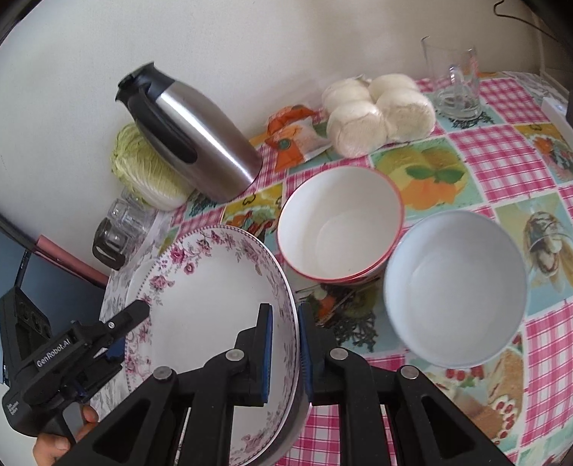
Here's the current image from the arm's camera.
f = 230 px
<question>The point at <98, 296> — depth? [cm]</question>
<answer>about 107.0 cm</answer>
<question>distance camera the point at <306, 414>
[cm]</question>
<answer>about 11.9 cm</answer>
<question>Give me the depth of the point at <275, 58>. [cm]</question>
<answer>about 35.1 cm</answer>
